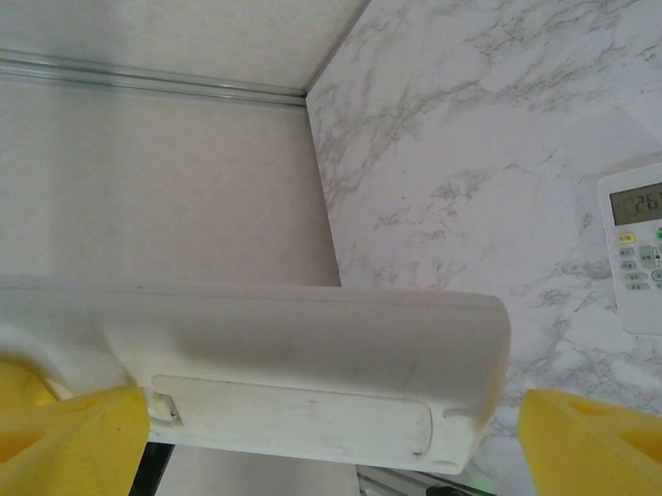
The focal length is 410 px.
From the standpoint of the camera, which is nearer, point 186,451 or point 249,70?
point 186,451

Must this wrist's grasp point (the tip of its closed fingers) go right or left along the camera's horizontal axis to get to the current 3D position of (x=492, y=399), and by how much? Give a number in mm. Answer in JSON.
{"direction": "right", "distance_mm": 31}

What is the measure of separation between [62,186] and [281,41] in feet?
1.45

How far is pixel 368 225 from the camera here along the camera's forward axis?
673 mm

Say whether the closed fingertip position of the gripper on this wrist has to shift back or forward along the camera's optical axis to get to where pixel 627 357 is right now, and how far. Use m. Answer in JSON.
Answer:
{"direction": "forward", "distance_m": 0.247}

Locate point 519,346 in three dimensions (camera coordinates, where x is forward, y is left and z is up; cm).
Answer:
(43.3, -20.2, -10.2)

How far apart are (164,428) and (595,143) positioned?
15.60 inches

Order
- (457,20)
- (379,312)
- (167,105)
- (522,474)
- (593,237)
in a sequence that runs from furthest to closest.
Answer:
1. (167,105)
2. (457,20)
3. (522,474)
4. (593,237)
5. (379,312)

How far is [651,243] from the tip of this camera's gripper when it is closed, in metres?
0.33

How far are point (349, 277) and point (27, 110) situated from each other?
0.60 metres

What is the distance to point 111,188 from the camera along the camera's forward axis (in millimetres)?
679

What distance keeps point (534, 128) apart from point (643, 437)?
0.40 metres

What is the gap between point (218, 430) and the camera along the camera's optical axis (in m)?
0.10

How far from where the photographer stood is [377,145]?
63.7 cm

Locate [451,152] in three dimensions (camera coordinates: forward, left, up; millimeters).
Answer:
(500, -149, 122)

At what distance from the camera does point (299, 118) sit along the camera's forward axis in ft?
2.93

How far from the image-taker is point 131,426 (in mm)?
87

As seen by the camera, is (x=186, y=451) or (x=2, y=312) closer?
(x=2, y=312)

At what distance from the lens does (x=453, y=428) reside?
0.267 feet

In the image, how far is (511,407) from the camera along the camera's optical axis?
17.62 inches

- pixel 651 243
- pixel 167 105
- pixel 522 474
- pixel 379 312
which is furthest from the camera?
pixel 167 105

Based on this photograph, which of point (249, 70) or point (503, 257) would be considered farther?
point (249, 70)

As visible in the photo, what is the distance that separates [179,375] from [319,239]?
75.1 cm

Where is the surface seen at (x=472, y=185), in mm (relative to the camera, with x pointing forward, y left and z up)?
(476, -166, 77)

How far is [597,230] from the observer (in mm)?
355

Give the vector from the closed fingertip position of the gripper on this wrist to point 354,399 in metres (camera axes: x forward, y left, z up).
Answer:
(-0.012, -0.004, 0.006)

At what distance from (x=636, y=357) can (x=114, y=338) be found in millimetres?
395
